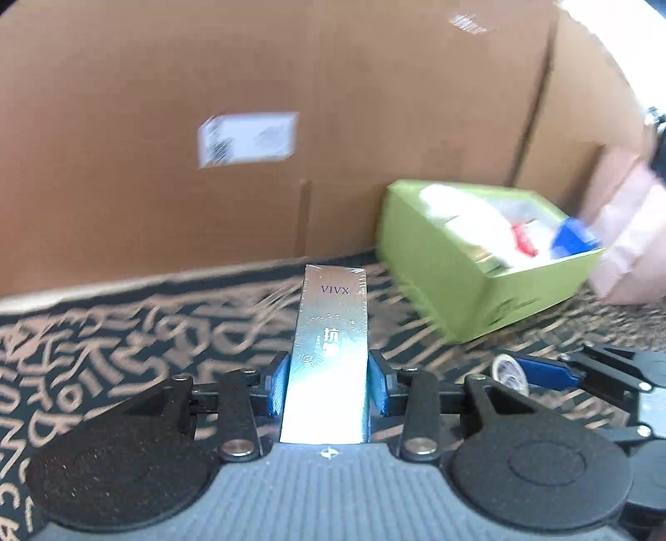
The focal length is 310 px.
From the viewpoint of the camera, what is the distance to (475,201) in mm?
318

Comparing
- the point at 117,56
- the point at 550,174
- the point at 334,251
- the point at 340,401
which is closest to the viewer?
the point at 340,401

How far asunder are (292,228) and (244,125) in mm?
121

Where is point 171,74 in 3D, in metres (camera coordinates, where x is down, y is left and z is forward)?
(-0.161, 0.121, 0.177)

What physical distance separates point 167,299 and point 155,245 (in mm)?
55

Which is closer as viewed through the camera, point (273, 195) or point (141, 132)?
point (141, 132)

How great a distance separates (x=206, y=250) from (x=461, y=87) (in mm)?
333

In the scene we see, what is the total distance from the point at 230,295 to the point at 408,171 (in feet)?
0.77

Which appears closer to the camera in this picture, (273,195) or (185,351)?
(185,351)

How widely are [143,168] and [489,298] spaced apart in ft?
1.01

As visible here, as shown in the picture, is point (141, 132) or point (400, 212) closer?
point (141, 132)

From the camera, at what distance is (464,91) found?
0.28 m

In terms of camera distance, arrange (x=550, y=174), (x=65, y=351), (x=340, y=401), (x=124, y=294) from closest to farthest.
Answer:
(x=340, y=401), (x=65, y=351), (x=124, y=294), (x=550, y=174)

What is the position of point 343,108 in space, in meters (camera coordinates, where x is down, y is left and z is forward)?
(-0.160, -0.014, 0.254)

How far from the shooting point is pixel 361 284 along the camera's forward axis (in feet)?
0.55

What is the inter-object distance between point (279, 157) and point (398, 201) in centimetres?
13.4

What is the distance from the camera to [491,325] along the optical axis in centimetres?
26.9

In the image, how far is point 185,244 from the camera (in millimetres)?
279

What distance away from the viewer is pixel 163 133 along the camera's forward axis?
0.21m

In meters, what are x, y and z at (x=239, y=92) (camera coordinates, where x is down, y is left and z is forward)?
(-0.154, 0.071, 0.211)

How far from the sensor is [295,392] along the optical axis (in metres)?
0.12

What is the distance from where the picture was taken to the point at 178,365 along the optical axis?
0.21 m

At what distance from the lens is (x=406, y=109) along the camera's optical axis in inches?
10.85
